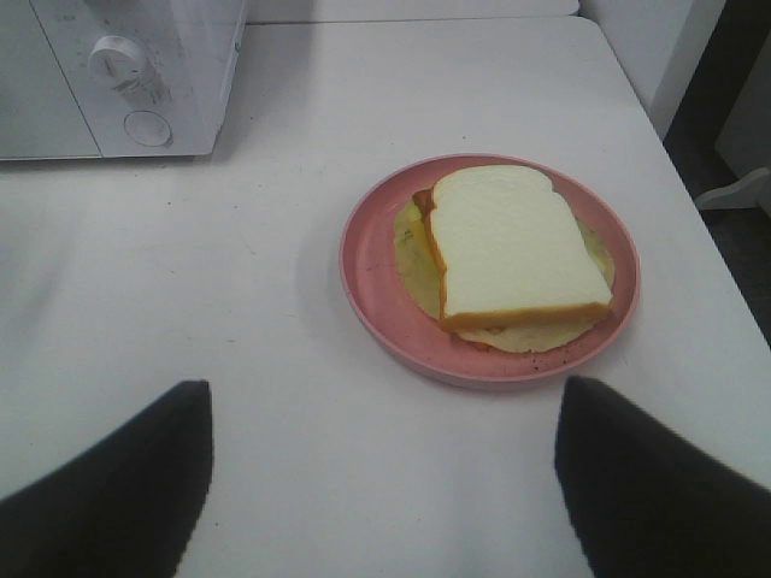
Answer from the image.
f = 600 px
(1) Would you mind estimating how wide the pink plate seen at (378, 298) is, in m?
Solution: 0.208 m
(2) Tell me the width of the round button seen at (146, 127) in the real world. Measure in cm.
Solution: 3.6 cm
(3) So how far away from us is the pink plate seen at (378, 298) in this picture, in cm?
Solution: 43.2 cm
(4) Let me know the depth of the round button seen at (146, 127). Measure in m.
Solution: 0.489 m
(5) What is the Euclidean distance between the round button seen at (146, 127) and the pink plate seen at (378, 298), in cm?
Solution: 23.8 cm
